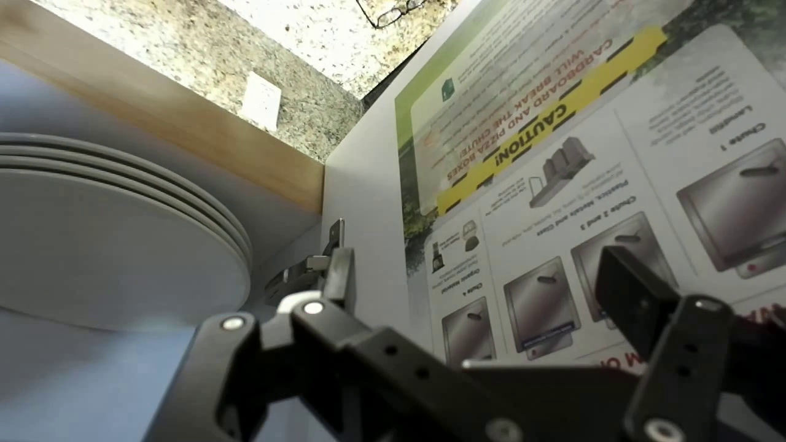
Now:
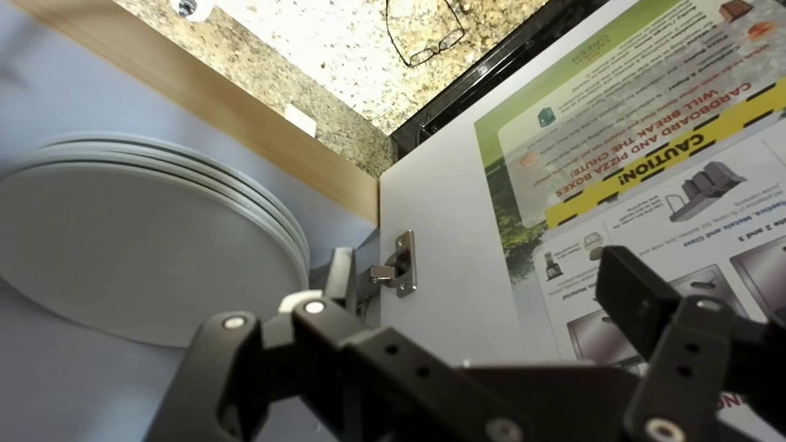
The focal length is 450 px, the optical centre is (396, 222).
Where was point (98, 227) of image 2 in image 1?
[20, 228]
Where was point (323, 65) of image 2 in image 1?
[287, 27]
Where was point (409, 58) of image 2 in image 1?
[376, 18]
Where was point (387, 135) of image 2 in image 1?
[359, 99]
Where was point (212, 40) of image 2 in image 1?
[164, 6]
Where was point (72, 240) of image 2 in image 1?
out of view
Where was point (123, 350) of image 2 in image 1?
[77, 336]
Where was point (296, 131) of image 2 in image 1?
[229, 118]
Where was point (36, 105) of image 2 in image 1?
out of view
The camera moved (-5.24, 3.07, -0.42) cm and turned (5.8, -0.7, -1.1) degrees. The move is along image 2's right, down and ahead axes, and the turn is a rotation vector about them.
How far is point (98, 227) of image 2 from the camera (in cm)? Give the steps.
In image 1: (20, 228)
Lens distortion: small
Without the rotation = (20, 228) rotated by (-5.8, 0.7, 1.1) degrees = (27, 266)
Parallax in x = 27 − 98 = -71 px
Pixels from centre = 27 − 396 = -369 px
Depth = (focal length × move right − pixels from centre × move ahead) ÷ parallax = (450 × (-5.24) − (-369) × (-0.42)) ÷ (-71) = (-2358 − 154.98) ÷ (-71) = -2512.98 ÷ (-71) = 35.4 cm
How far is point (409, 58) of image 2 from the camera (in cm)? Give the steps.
In image 1: (376, 18)
Lens distortion: small
Without the rotation = (376, 18) rotated by (-5.8, 0.7, 1.1) degrees = (386, 70)
Parallax in x = 386 − 409 = -23 px
Pixels from centre = 386 − 396 = -10 px
Depth = (focal length × move right − pixels from centre × move ahead) ÷ parallax = (450 × (-5.24) − (-10) × (-0.42)) ÷ (-23) = (-2358 − 4.2) ÷ (-23) = -2362.2 ÷ (-23) = 102.7 cm
